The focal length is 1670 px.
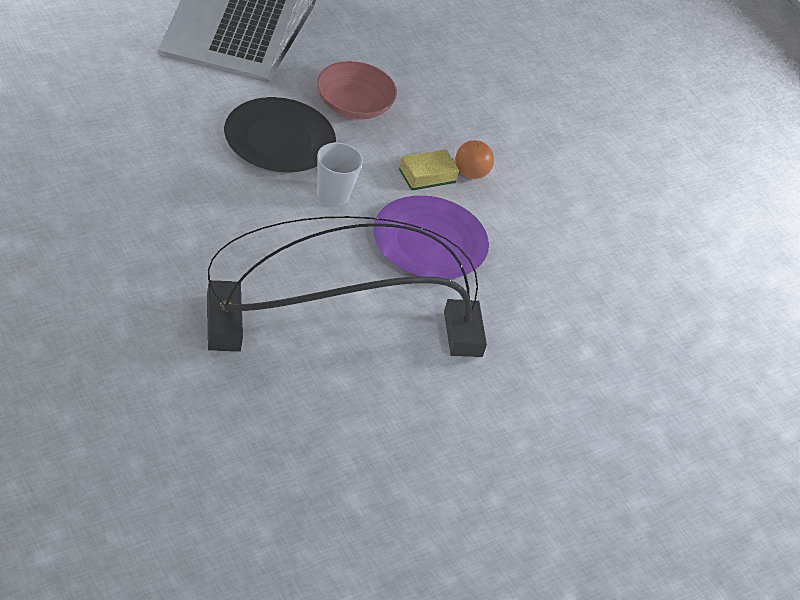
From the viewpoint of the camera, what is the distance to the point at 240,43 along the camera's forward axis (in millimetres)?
3426

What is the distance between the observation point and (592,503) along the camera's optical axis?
9.115 ft

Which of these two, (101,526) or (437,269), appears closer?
(101,526)

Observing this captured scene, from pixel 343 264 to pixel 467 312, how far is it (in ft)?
0.88

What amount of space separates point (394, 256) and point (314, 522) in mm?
619

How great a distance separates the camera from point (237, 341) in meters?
2.85

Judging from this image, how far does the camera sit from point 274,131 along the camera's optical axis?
3270 mm

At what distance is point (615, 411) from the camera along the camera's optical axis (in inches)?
115.28

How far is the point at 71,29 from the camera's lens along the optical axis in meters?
3.38

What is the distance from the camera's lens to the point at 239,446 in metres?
2.73

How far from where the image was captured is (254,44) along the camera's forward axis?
3.43 metres

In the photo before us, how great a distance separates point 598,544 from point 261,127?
1095 mm

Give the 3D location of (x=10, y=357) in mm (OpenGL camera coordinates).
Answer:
(-648, -96, -2775)

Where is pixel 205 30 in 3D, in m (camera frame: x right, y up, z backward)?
(-0.400, 0.555, -3.435)

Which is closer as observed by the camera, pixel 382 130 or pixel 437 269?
pixel 437 269

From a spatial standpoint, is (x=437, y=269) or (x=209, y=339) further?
(x=437, y=269)

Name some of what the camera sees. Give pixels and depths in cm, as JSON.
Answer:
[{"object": "bowl", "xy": [356, 89], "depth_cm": 340.1}, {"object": "cup", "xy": [337, 172], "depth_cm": 308.3}]

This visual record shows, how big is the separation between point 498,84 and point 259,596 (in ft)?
4.54
